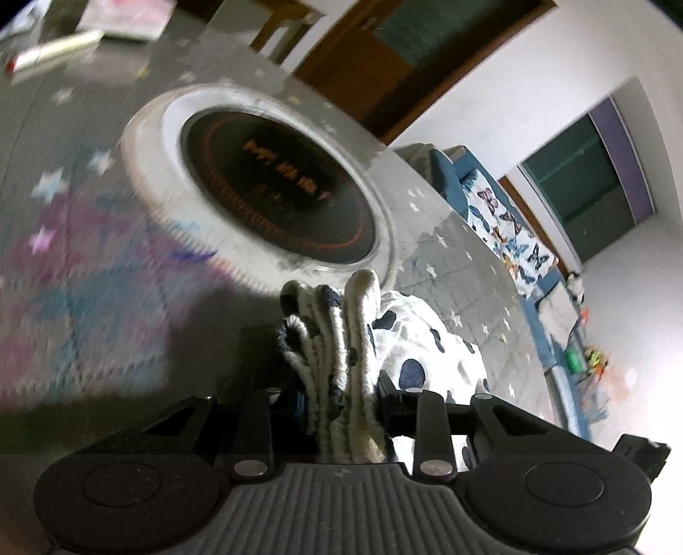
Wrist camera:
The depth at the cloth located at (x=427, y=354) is eighteen centimetres.
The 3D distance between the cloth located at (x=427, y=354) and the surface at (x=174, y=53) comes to forty-five centimetres.
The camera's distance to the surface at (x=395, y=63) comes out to one hundred seventy-nine centimetres.
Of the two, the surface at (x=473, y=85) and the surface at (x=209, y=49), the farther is the surface at (x=473, y=85).
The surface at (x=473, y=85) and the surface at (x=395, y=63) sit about fifty-eight centimetres from each other.
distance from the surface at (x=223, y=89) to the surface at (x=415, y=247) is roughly thirty-two centimetres
